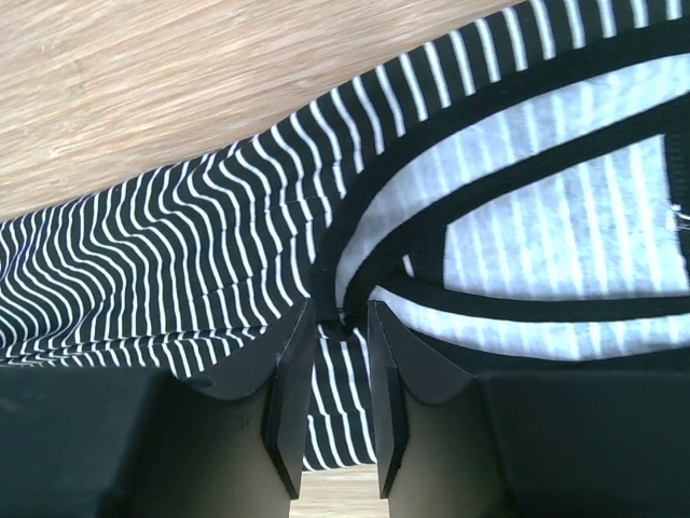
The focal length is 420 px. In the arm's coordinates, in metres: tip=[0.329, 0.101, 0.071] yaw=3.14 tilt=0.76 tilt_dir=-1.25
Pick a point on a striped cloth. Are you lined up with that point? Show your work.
Striped cloth: pixel (166, 269)
Going straight down, the gripper lands at: (369, 282)
Offset right in the image ≈ -0.116 m
Offset up in the image ≈ -0.002 m
Image right, in the arm's axes = (cos(yaw), sin(yaw)) = (cos(3.14), sin(3.14)) = (-1.000, 0.002)
Image up, in the arm's axes = (-sin(yaw), cos(yaw)) = (-0.002, -1.000)
Move = offset right * image right + offset up * image up = -0.116 * (-1.000, 0.002) + (-0.002) * (-0.002, -1.000) = (0.116, 0.002) m
Goal = tip + move = (0.329, 0.101) + (0.116, 0.002) = (0.445, 0.103) m
Distance to move = sqrt(0.116^2 + 0.002^2) = 0.116 m
Lined up (within 0.02 m)? 0.116 >= 0.02, so no
